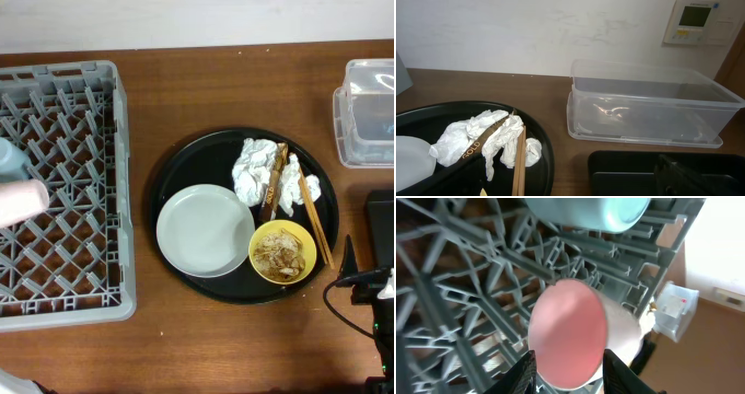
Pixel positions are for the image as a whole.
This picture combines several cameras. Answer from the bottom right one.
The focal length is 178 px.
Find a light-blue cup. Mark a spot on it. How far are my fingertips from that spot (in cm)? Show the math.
Where the fingertips would meet: pixel (568, 359), depth ~ 9.5 cm
Light-blue cup: pixel (586, 211), depth ~ 11.7 cm
Forward = object depth - fingertip depth = 11.7 - 9.5 = 2.2 cm
Right of the fingertips ~ 1.1 cm
Down from the fingertips ~ -9.0 cm
Distance = sqrt(forward**2 + right**2 + down**2) = sqrt(2.2**2 + 1.1**2 + (-9.0)**2) = 9.3 cm
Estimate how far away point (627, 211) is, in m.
0.121
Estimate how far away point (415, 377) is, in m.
0.158
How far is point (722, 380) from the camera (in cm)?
88.6
